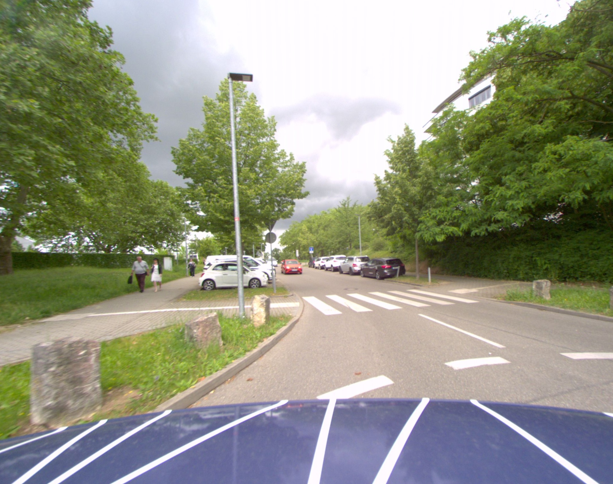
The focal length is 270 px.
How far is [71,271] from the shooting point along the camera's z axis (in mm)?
22711

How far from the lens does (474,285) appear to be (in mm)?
12611

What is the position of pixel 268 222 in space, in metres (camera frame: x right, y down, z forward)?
(-1.58, -0.82, 12.23)

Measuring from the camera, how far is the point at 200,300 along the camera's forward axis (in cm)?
1175

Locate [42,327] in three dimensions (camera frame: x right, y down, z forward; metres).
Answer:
(-6.80, 2.25, 7.77)

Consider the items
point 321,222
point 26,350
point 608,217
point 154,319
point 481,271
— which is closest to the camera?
point 26,350

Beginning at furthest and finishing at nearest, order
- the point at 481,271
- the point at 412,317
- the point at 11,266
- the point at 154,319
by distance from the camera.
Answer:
the point at 11,266
the point at 481,271
the point at 154,319
the point at 412,317

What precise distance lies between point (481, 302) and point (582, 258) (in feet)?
16.0

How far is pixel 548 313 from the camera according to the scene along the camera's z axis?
695 cm

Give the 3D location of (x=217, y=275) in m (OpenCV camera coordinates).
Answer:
(-4.51, 1.81, 14.72)

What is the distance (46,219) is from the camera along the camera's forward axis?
24084mm

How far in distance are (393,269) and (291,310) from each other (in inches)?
400

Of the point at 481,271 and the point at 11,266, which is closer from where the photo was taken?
the point at 481,271

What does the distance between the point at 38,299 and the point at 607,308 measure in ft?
59.9

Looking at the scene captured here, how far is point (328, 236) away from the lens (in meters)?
40.2

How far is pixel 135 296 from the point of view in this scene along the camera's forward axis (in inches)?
529

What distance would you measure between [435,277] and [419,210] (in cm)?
443

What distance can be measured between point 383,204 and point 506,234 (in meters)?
6.65

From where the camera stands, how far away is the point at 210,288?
14.6m

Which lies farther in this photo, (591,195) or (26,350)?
(591,195)

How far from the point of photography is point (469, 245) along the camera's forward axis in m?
16.2

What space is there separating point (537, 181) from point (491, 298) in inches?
191

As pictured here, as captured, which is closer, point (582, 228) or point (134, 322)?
point (134, 322)
